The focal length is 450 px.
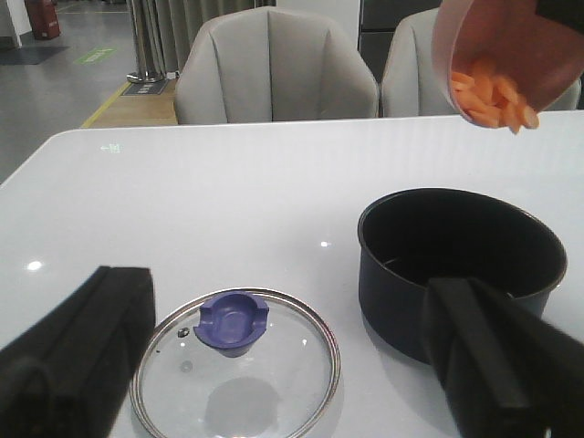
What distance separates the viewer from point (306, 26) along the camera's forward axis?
1122 millimetres

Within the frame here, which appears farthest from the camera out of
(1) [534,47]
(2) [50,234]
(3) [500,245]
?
(2) [50,234]

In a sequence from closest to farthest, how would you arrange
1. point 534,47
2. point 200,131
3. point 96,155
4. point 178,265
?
point 534,47, point 178,265, point 96,155, point 200,131

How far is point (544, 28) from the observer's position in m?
0.333

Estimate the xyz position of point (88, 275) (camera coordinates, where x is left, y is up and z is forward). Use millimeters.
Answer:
(225, -84, 497)

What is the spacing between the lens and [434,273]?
47.9cm

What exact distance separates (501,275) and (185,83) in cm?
81.7

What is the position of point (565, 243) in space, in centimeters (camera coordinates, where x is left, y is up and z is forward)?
(-31.9, -5.2, 52.9)

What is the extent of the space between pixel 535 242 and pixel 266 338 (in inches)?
10.16

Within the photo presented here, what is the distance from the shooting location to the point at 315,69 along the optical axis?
3.702ft

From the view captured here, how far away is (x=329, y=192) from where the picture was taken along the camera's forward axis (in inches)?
25.56

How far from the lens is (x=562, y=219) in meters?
0.577

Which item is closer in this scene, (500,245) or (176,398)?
(176,398)

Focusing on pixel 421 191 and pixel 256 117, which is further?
pixel 256 117

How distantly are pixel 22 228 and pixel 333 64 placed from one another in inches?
30.83

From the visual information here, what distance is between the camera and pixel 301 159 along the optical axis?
749 mm

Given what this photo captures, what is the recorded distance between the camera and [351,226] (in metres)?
0.568

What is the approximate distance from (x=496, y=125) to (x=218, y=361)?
11.61 inches

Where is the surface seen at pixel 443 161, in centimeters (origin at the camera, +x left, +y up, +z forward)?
(-24.4, 6.0, 73.0)

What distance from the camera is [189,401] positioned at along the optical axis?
1.172ft

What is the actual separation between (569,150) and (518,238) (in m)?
0.436

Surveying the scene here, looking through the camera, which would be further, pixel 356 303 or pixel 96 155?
pixel 96 155

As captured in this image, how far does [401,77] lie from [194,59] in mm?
500
